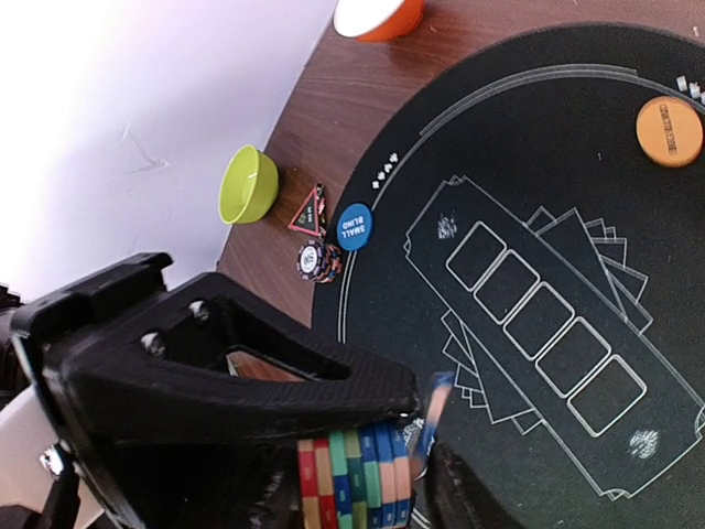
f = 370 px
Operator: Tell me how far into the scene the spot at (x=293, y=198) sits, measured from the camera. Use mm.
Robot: Approximately 471 millimetres
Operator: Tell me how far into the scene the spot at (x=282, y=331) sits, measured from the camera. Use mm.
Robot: Approximately 101 millimetres
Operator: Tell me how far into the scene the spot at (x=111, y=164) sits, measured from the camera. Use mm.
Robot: Approximately 486 millimetres
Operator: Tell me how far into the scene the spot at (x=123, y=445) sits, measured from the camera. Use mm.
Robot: Approximately 70 millimetres
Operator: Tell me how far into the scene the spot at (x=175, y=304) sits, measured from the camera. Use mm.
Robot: Approximately 100 millimetres
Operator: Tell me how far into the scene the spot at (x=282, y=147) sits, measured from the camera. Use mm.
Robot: Approximately 519 millimetres
